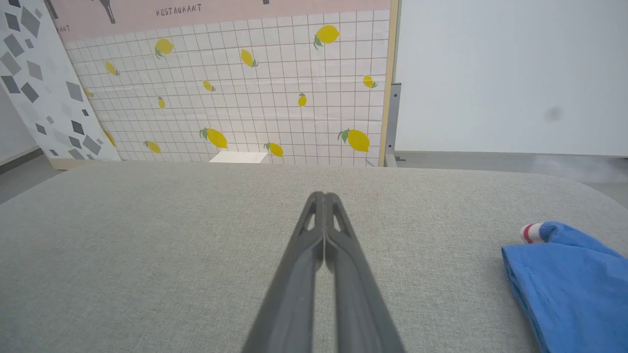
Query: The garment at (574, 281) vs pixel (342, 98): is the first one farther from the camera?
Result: No
